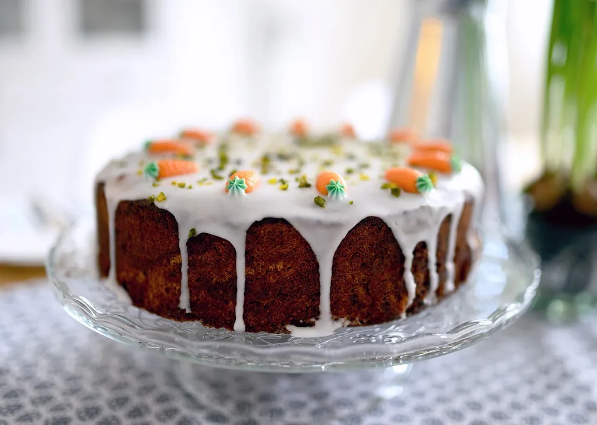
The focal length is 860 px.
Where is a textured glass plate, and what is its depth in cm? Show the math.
Position in the image: (291, 352)
Endpoints: (65, 310), (516, 317)
Apparent span = √((516 - 65)² + (317 - 310)²) = 451 px
Actual span ≈ 26.3 cm
Depth = focal length × actual span / apparent span = 860 × 26.3 / 451 = 50.2 cm
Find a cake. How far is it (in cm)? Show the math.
Position in the image: (286, 228)
Endpoints: (98, 228), (475, 225)
Apparent span = √((475 - 98)² + (228 - 225)²) = 377 px
Actual span ≈ 22.7 cm
Depth = focal length × actual span / apparent span = 860 × 22.7 / 377 = 51.8 cm
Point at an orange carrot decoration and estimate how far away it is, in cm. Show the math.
Position in the image: (435, 160)
Endpoints: (408, 157), (461, 164)
Apparent span = √((461 - 408)² + (164 - 157)²) = 53 px
Actual span ≈ 3.6 cm
Depth = focal length × actual span / apparent span = 860 × 3.6 / 53 = 58.4 cm
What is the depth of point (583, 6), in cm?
60.9
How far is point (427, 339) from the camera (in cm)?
48.5
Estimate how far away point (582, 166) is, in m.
0.628
